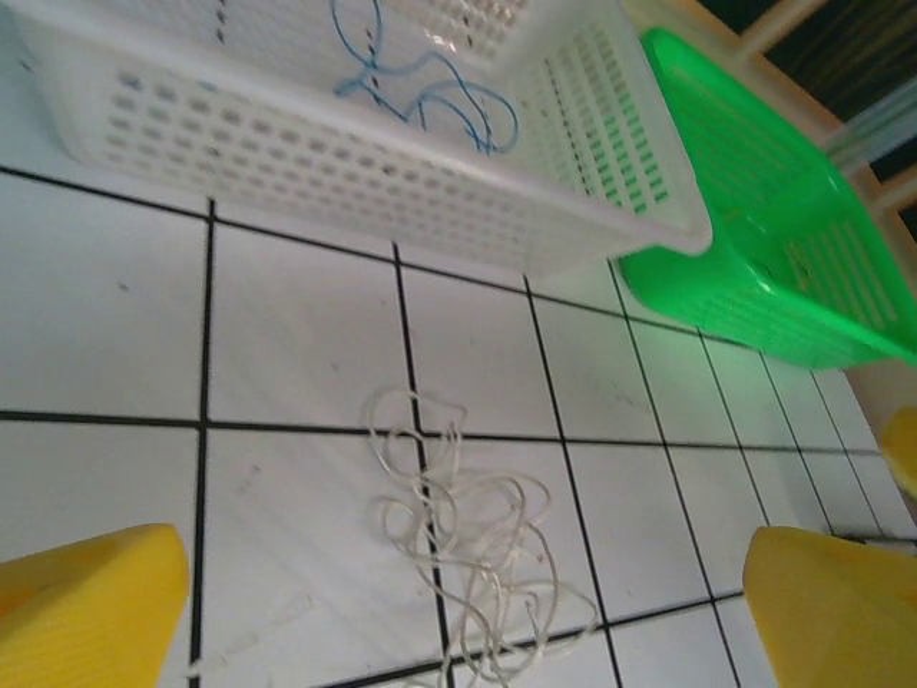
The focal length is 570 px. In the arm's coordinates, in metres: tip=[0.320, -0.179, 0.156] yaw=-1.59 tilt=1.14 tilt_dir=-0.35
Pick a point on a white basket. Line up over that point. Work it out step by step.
White basket: pixel (195, 93)
Going straight down, the gripper lands at: (217, 633)
Offset right in the picture ~ -0.066 m
Offset up in the picture ~ 0.147 m
Picture right, in the arm's axes = (cos(yaw), sin(yaw)) = (cos(-1.59), sin(-1.59)) = (-0.019, -1.000)
Picture up, in the arm's axes = (-sin(yaw), cos(yaw)) = (1.000, -0.019)
Move = offset right * picture right + offset up * picture up = -0.066 * (-0.019, -1.000) + 0.147 * (1.000, -0.019) = (0.148, 0.063) m
Goal = tip + move = (0.320, -0.179) + (0.148, 0.063) = (0.468, -0.116) m
Distance to move = sqrt(0.148**2 + 0.063**2) = 0.161 m
Lined up before moving (within 0.02 m)? 0.161 >= 0.02, so no
